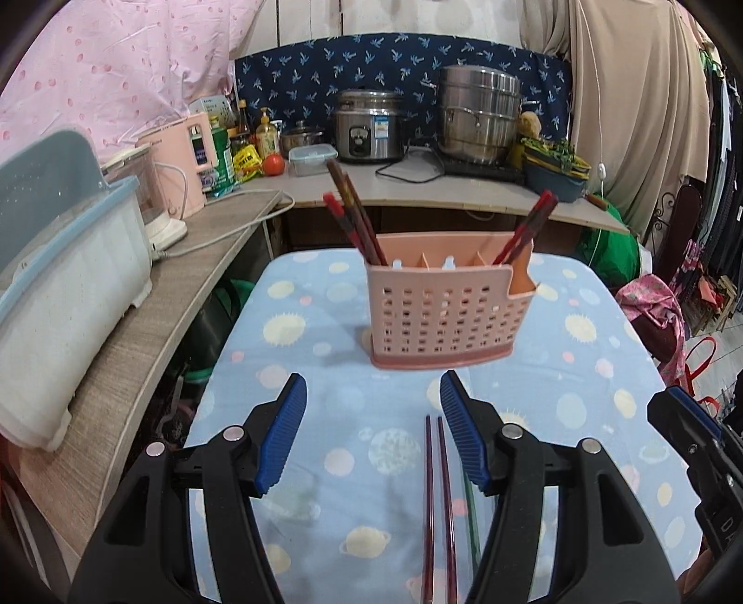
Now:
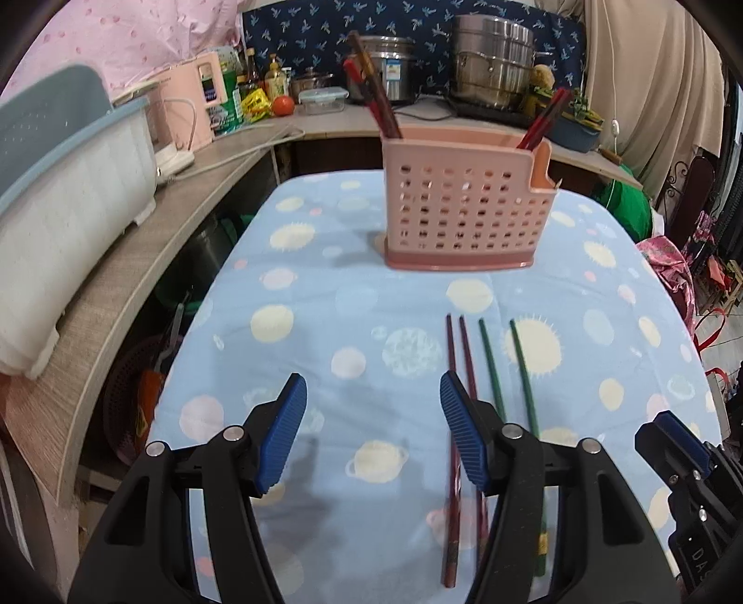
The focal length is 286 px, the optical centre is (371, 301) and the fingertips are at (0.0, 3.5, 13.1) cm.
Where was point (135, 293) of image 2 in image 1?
[144, 390]
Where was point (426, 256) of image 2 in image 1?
[408, 358]
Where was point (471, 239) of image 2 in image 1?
[451, 343]
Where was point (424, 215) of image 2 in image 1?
[406, 328]
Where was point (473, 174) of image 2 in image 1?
[452, 293]
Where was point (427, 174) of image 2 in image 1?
[408, 295]
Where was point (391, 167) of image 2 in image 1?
[374, 289]
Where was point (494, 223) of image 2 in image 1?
[472, 328]
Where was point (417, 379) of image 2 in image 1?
[398, 476]
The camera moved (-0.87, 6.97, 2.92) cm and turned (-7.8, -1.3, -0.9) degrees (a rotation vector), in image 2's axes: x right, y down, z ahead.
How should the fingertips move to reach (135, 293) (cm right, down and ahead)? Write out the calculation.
Same point in image 1: (144, 390)
Lens distortion: too large to triangulate
Depth by eye ≈ 21.5 cm
Right of the camera ≈ -23.8 cm
Down from the camera ≈ -0.8 cm
Offset = (right, down, depth) - fingertips = (-23.8, -0.8, 21.5) - (0.0, 3.5, 13.1) = (-23.8, -4.3, 8.4) cm
Between the fingers? no
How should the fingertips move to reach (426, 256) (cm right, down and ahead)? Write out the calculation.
Same point in image 1: (408, 358)
Lens distortion: small
With the camera's turn undone = (408, 358) rotated by (7.8, 1.3, 0.9) degrees = (413, 319)
Disparity in y = 319 - 256 = 63 px
Pixels from centre = 319 - 301 = 18 px
Depth = (focal length · move down - pixels from centre · move ahead) / disparity = (286 · 6.97 - 18 · 2.92) / 63 = (1993.42 - 52.56) / 63 = 1940.86 / 63 = 30.8 cm
Right of the camera = (x - centre x) · depth / focal length = (426 - 371) · 30.8 / 286 = 5.9 cm
Down from the camera = (y - centre y) · depth / focal length = (256 - 301) · 30.8 / 286 = -4.8 cm
Offset = (right, down, depth) - fingertips = (5.9, -4.8, 30.8) - (0.0, 3.5, 13.1) = (5.9, -8.3, 17.7) cm
Between the fingers? no
